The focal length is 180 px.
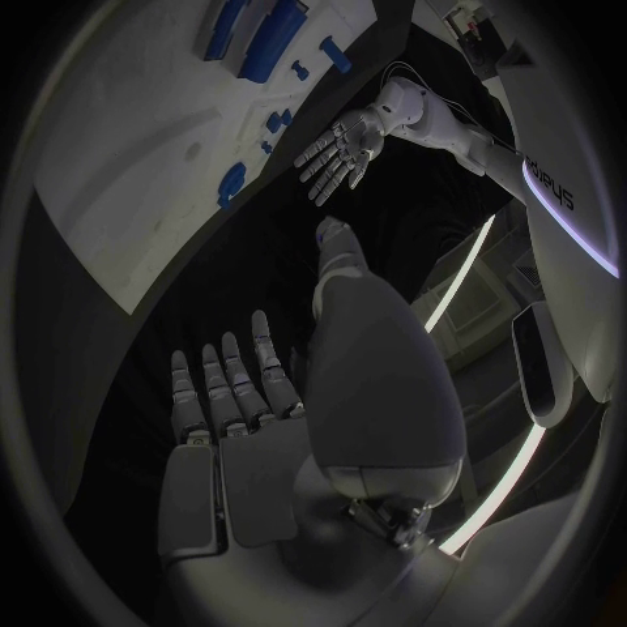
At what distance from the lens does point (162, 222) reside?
0.174m

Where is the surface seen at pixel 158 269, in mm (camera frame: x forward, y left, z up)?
(249, 279, 64)

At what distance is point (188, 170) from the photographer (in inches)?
5.56

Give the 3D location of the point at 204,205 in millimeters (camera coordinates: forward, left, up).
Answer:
(268, 194, 159)

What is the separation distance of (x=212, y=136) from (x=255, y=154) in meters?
0.191

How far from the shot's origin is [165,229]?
0.192 meters

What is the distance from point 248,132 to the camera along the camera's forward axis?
0.677 ft

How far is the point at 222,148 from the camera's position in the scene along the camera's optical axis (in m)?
0.182

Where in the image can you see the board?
(145,157)

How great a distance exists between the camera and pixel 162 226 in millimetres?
180

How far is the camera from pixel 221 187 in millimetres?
267

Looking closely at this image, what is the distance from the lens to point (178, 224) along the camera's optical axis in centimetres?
22.0
